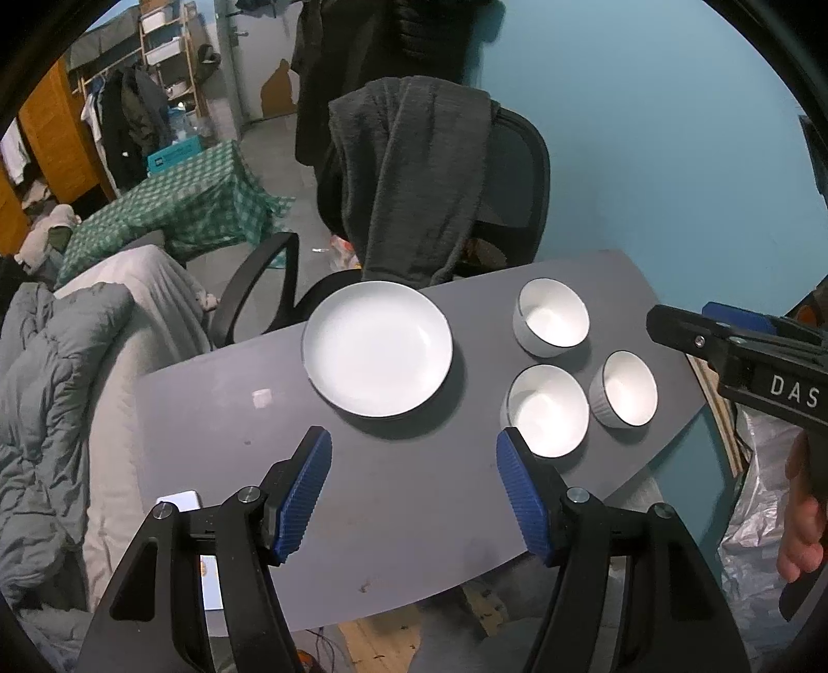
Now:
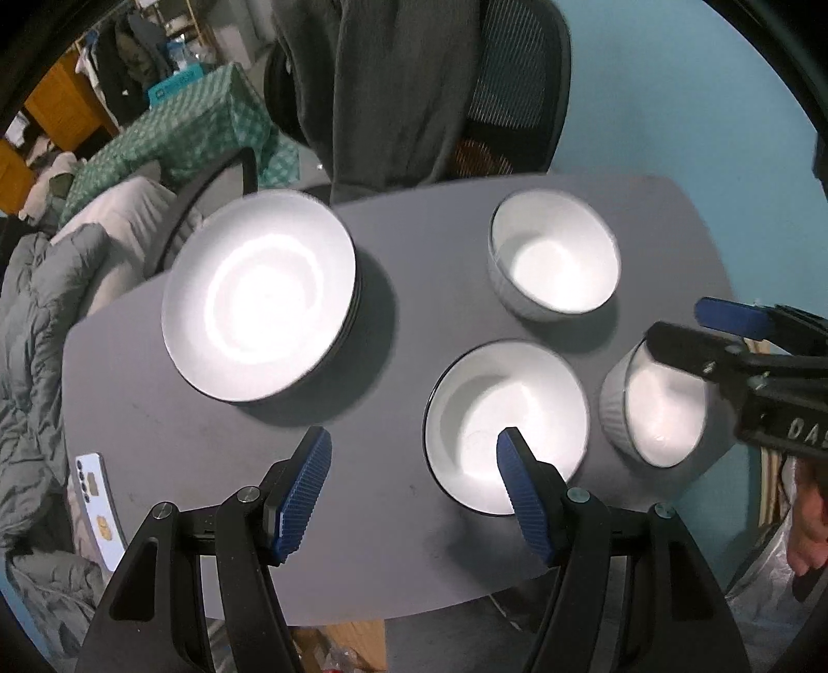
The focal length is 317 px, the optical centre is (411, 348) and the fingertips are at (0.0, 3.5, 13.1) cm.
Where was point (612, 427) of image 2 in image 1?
[601, 411]
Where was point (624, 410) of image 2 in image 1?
[608, 401]
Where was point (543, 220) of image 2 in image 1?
[542, 296]
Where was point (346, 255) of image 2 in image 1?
[442, 325]
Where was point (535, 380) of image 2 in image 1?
[554, 389]
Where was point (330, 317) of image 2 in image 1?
[436, 365]
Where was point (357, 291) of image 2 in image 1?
[453, 350]
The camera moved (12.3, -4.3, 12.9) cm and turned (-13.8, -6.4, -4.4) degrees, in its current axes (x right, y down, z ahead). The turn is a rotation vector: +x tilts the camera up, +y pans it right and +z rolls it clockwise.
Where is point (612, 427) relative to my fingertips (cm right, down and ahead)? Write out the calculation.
Match in image 1: (601, 411)
Lens distortion: too large to triangulate
Depth: about 20.2 cm
Right of the camera: about 15.4 cm
Down from the camera: about 6.1 cm
Offset = (right, down, depth) - fingertips = (15.4, 6.1, 20.2) - (0.0, 3.5, 13.1) = (15.4, 2.6, 7.1) cm
Would the fingertips close on that exact spot? no
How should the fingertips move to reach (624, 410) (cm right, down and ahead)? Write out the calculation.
Match in image 1: (608, 401)
Lens distortion: too large to triangulate
Depth: about 17.5 cm
Right of the camera: about 14.3 cm
Down from the camera: about 4.1 cm
Offset = (right, down, depth) - fingertips = (14.3, 4.1, 17.5) - (0.0, 3.5, 13.1) = (14.3, 0.6, 4.4) cm
Would the fingertips close on that exact spot? no
